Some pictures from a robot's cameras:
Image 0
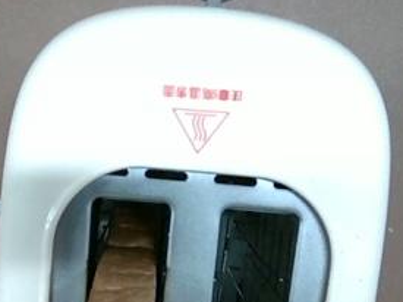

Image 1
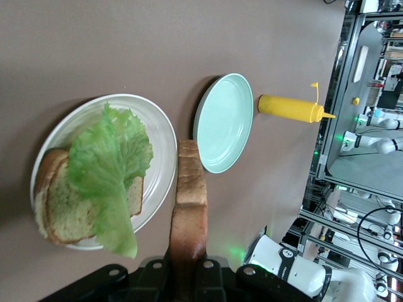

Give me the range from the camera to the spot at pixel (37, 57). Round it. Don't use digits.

twenty-three centimetres

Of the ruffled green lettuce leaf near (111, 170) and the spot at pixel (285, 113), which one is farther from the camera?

the spot at pixel (285, 113)

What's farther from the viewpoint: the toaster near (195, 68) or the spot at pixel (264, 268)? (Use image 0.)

the spot at pixel (264, 268)

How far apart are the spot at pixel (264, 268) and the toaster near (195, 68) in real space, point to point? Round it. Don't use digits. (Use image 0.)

eight centimetres

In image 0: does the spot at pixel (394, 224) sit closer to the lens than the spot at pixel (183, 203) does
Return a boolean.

false

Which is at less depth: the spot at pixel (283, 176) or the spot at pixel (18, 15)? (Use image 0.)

the spot at pixel (283, 176)

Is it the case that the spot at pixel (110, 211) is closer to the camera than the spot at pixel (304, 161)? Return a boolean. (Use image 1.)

true

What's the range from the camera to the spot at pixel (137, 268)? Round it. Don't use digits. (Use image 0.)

eighteen centimetres

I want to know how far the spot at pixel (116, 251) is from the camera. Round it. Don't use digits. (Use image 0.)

nineteen centimetres

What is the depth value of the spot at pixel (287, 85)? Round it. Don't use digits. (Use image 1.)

seventy-eight centimetres

